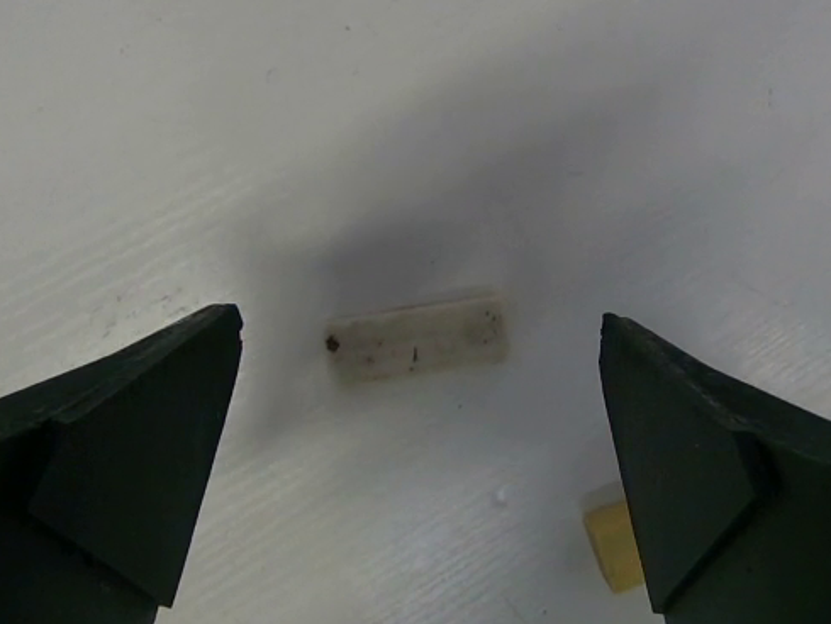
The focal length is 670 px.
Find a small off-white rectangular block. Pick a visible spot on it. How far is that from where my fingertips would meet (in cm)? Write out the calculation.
Where the fingertips would meet: at (415, 328), depth ≈ 14.9 cm
Small off-white rectangular block: at (421, 339), depth ≈ 19.2 cm
Forward = object depth − fingertip depth = 19.2 − 14.9 = 4.3 cm
Right of the fingertips ≈ 0.0 cm
Down from the fingertips ≈ 0.8 cm
Distance = √(forward² + right² + down²) = √(4.3² + 0.0² + 0.8²) = 4.4 cm
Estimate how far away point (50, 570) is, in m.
0.081
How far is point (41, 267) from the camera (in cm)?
19.1
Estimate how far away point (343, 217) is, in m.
0.199
